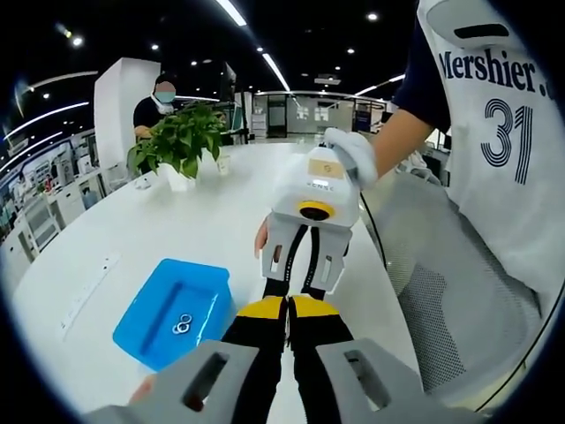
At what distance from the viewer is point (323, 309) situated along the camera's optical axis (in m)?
0.090

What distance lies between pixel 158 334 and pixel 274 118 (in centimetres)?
628.4

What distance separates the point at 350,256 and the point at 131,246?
50.8cm

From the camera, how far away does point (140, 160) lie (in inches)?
18.19

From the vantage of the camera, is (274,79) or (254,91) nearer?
(274,79)

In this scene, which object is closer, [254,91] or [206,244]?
[206,244]

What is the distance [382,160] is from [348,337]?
0.821 ft

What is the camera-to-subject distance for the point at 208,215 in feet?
1.564

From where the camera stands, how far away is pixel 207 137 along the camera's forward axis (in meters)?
0.561

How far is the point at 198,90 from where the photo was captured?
4.162 metres

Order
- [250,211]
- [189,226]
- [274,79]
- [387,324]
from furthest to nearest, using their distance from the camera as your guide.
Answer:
[274,79] > [250,211] > [189,226] > [387,324]

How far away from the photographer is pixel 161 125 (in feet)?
1.698

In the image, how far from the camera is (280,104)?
5359mm

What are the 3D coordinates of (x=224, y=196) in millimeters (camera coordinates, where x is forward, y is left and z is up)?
(593, 198, 56)

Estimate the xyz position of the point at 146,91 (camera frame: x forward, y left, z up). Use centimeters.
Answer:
(200.4, 236.3, 209.6)

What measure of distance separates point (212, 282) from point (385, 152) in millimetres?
320

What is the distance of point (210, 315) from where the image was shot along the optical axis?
0.596 ft

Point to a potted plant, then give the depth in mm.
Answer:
(181,142), 510 mm
